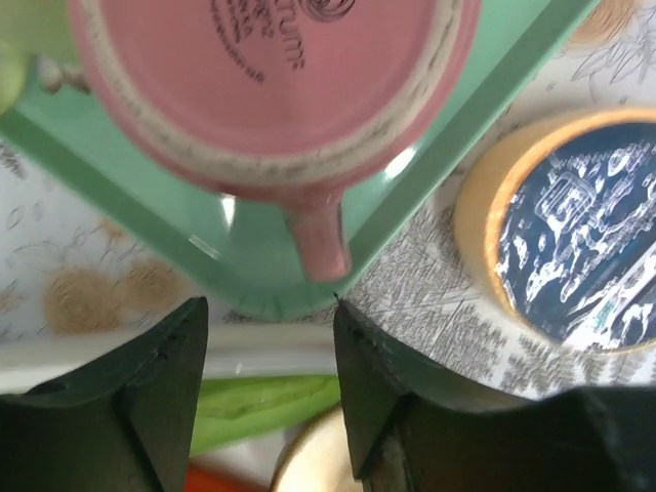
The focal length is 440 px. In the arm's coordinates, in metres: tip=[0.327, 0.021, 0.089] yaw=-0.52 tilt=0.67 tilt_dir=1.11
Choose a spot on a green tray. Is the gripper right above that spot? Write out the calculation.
Green tray: at (248, 251)
Going straight down, the gripper lands at: (277, 260)
Gap right in the image ~ -0.015 m
Gap up in the image ~ 0.004 m
Image right, in the arm's axes = (cos(yaw), sin(yaw)) = (cos(-0.52), sin(-0.52)) = (0.868, -0.497)
Image up, in the arm's axes = (-sin(yaw), cos(yaw)) = (0.497, 0.868)
Move = gap right * image right + gap up * image up = -0.015 * (0.868, -0.497) + 0.004 * (0.497, 0.868) = (-0.011, 0.011) m
Target = tip + move = (0.327, 0.021) + (-0.011, 0.011) = (0.316, 0.032) m
Distance to move = sqrt((-0.011)**2 + 0.011**2) = 0.016 m
Lined up (within 0.02 m)? 0.016 < 0.02, so yes
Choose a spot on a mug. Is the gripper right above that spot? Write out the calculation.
Mug: at (269, 72)
Going straight down, the gripper lands at: (277, 260)
Gap right in the image ~ 0.003 m
Gap up in the image ~ 0.065 m
Image right, in the arm's axes = (cos(yaw), sin(yaw)) = (cos(-0.52), sin(-0.52)) = (0.868, -0.497)
Image up, in the arm's axes = (-sin(yaw), cos(yaw)) = (0.497, 0.868)
Move = gap right * image right + gap up * image up = 0.003 * (0.868, -0.497) + 0.065 * (0.497, 0.868) = (0.035, 0.055) m
Target = tip + move = (0.327, 0.021) + (0.035, 0.055) = (0.362, 0.076) m
Distance to move = sqrt(0.035**2 + 0.055**2) = 0.065 m
Lined up (within 0.02 m)? 0.065 >= 0.02, so no
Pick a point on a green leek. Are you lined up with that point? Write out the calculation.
Green leek: at (258, 401)
Going straight down, the gripper lands at: (277, 260)
Gap right in the image ~ -0.006 m
Gap up in the image ~ -0.054 m
Image right, in the arm's axes = (cos(yaw), sin(yaw)) = (cos(-0.52), sin(-0.52)) = (0.868, -0.497)
Image up, in the arm's axes = (-sin(yaw), cos(yaw)) = (0.497, 0.868)
Move = gap right * image right + gap up * image up = -0.006 * (0.868, -0.497) + (-0.054) * (0.497, 0.868) = (-0.032, -0.044) m
Target = tip + move = (0.327, 0.021) + (-0.032, -0.044) = (0.295, -0.023) m
Distance to move = sqrt((-0.032)**2 + (-0.044)**2) = 0.054 m
Lined up (within 0.02 m)? 0.054 >= 0.02, so no
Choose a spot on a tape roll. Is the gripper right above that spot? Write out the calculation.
Tape roll: at (598, 227)
Going straight down, the gripper lands at: (277, 260)
Gap right in the image ~ 0.129 m
Gap up in the image ~ 0.023 m
Image right, in the arm's axes = (cos(yaw), sin(yaw)) = (cos(-0.52), sin(-0.52)) = (0.868, -0.497)
Image up, in the arm's axes = (-sin(yaw), cos(yaw)) = (0.497, 0.868)
Move = gap right * image right + gap up * image up = 0.129 * (0.868, -0.497) + 0.023 * (0.497, 0.868) = (0.123, -0.044) m
Target = tip + move = (0.327, 0.021) + (0.123, -0.044) = (0.450, -0.023) m
Distance to move = sqrt(0.123**2 + (-0.044)**2) = 0.131 m
Lined up (within 0.02 m)? 0.131 >= 0.02, so no
